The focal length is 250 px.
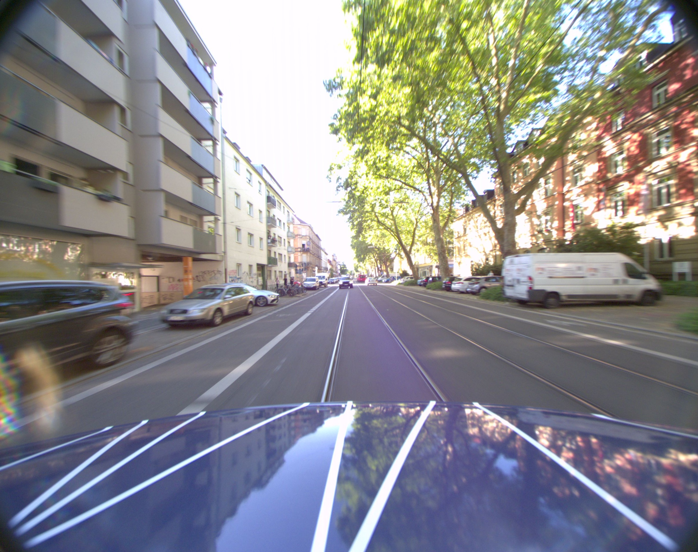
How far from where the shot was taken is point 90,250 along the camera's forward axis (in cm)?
1047

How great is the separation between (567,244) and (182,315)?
87.2ft

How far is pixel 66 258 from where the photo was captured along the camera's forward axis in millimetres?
9624

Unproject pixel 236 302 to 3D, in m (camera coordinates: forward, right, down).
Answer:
(10.09, -4.70, 0.96)

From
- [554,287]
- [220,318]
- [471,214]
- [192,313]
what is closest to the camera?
[192,313]

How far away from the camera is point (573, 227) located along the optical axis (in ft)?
65.8

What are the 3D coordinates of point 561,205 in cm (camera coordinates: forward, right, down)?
(2401, 2063, -717)

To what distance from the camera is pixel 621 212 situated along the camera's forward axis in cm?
1925

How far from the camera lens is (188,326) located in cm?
789

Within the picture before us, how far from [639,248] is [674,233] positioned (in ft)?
6.94

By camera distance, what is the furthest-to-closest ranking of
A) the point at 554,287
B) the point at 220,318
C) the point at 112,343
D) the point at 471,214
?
the point at 471,214 → the point at 554,287 → the point at 220,318 → the point at 112,343

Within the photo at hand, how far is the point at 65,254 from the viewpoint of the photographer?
9.62 m

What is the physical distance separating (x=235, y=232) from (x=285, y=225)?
19140 millimetres

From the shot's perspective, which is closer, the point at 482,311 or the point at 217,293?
the point at 217,293

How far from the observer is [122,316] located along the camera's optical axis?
5.14 m

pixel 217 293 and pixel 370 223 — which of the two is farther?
pixel 370 223

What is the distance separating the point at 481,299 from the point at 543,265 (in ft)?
18.7

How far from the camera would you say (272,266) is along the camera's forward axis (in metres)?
33.9

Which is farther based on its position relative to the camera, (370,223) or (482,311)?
(370,223)

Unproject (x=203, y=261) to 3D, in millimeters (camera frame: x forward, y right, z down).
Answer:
(21391, -12798, -1477)

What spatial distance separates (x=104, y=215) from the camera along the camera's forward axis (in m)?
9.55

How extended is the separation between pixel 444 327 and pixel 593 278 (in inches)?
320

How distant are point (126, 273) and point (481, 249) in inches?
1685
